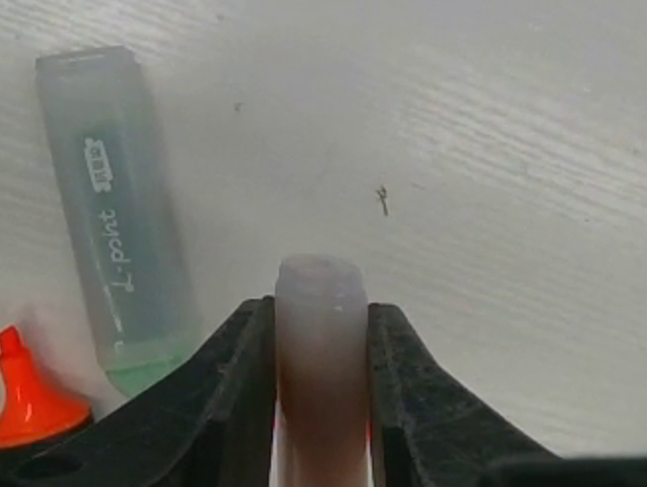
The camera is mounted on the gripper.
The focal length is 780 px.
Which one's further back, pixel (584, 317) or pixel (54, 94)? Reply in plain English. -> Pixel (584, 317) is the farther one.
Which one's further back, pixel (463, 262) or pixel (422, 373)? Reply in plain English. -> Pixel (463, 262) is the farther one.
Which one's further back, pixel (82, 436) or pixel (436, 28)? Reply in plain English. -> Pixel (436, 28) is the farther one.
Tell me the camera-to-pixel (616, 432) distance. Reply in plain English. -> The camera is 235 mm from pixel (616, 432).
